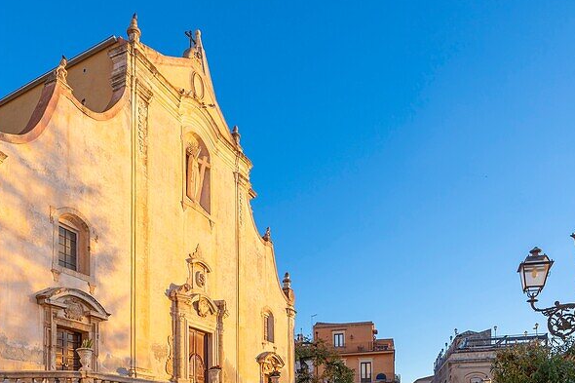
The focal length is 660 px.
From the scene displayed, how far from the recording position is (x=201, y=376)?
72.8 feet

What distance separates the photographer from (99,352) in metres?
16.9

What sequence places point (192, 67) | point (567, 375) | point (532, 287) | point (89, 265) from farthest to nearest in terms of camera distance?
1. point (192, 67)
2. point (89, 265)
3. point (567, 375)
4. point (532, 287)

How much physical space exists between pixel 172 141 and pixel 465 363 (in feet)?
151

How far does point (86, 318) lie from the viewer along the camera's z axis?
16498 mm

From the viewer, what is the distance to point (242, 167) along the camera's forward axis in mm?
28078

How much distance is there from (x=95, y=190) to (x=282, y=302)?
14.5m

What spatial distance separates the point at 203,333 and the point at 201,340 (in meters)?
0.28

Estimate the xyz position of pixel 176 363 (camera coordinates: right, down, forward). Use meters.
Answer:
(-3.53, 5.46, 20.42)

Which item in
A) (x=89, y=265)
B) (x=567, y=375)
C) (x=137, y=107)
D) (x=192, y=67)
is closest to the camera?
(x=567, y=375)

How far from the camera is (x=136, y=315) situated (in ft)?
61.4

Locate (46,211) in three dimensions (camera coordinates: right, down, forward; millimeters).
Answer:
(-5871, 492, 15708)

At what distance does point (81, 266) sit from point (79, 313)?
135 cm

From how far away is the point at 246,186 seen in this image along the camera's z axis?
28164 millimetres

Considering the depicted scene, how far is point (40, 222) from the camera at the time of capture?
50.7 feet

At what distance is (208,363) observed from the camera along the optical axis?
897 inches

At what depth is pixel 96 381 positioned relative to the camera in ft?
42.1

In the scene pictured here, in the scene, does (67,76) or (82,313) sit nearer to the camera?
(82,313)

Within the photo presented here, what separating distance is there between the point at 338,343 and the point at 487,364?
1723cm

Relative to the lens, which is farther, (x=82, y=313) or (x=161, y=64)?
(x=161, y=64)

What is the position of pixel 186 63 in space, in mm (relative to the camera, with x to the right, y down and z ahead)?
(-3727, -4638, 24515)

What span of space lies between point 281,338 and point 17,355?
669 inches
